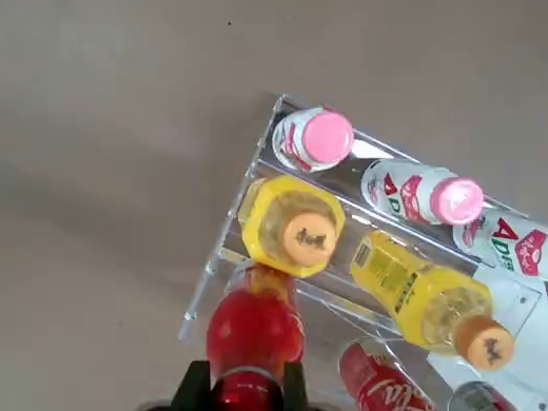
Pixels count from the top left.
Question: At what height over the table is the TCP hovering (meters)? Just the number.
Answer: 0.384

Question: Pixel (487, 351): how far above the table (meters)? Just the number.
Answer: 0.307

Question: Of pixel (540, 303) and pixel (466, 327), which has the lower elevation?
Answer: pixel (540, 303)

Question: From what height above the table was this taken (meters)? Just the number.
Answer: 0.525

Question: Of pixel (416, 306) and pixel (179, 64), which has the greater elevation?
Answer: pixel (416, 306)

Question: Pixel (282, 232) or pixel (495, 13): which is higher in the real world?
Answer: pixel (282, 232)

